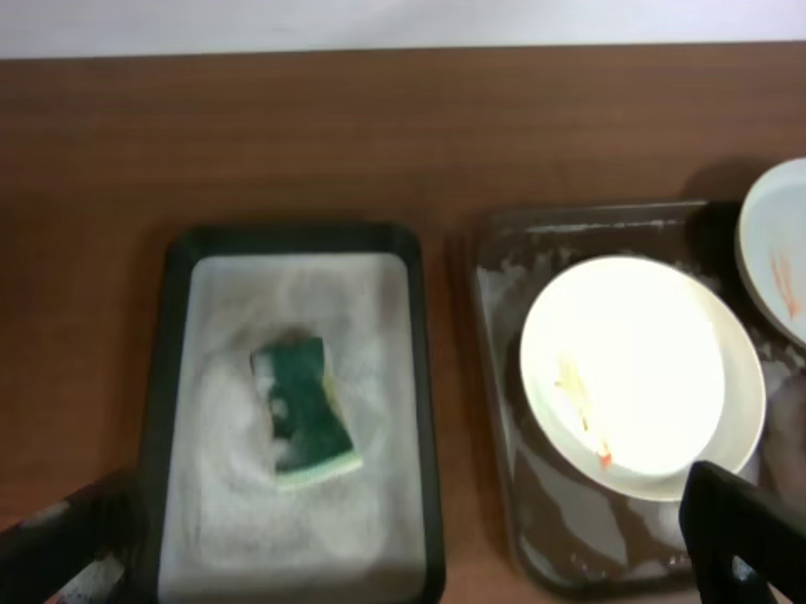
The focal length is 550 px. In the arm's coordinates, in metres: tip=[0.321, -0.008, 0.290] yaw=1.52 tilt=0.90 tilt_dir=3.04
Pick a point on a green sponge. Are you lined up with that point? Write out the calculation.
Green sponge: pixel (318, 455)
Where the gripper would land, going straight down: (384, 546)
Offset right in the picture ~ -0.045 m
Offset up in the picture ~ 0.054 m
Picture right, in the arm's axes = (cos(yaw), sin(yaw)) = (cos(1.52), sin(1.52)) = (0.051, 0.999)
Picture up, in the arm's axes = (-sin(yaw), cos(yaw)) = (-0.999, 0.051)
Move = offset right * picture right + offset up * picture up = -0.045 * (0.051, 0.999) + 0.054 * (-0.999, 0.051) = (-0.056, -0.042) m
Goal = tip + move = (0.321, -0.008) + (-0.056, -0.042) = (0.265, -0.050) m
Length of the move = sqrt((-0.056)**2 + (-0.042)**2) = 0.070 m
Lined up (within 0.02 m)? 0.070 >= 0.02, so no
